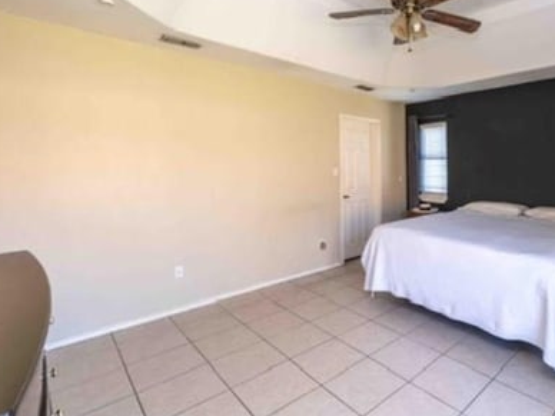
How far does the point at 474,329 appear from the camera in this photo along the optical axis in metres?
2.73

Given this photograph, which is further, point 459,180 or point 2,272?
point 459,180

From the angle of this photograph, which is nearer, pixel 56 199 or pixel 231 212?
pixel 56 199

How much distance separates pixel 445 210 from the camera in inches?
192

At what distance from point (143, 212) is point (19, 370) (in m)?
2.66

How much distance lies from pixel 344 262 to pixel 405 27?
3285 mm

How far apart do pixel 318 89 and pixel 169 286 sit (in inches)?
111

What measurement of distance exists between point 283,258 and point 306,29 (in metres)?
2.49

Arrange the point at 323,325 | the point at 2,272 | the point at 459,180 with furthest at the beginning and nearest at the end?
the point at 459,180, the point at 323,325, the point at 2,272

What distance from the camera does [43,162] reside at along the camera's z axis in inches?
121

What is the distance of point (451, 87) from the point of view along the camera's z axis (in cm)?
414

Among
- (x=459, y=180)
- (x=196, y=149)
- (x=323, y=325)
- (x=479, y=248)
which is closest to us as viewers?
(x=479, y=248)

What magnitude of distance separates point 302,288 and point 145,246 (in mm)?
1656

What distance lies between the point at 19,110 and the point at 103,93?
21.8 inches

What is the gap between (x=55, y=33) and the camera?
3035mm

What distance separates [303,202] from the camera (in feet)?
14.5

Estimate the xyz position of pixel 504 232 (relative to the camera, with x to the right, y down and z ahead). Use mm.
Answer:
(2081, 225, 2917)

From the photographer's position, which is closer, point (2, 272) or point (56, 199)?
point (2, 272)

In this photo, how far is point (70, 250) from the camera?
3.19 m

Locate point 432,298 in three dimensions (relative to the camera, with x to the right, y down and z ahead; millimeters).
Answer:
(1304, 753, 2771)

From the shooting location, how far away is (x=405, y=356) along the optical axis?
2.46 meters

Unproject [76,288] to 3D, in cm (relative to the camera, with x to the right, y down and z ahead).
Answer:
(-154, 64, 322)

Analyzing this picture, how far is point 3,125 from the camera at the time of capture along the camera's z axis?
293cm
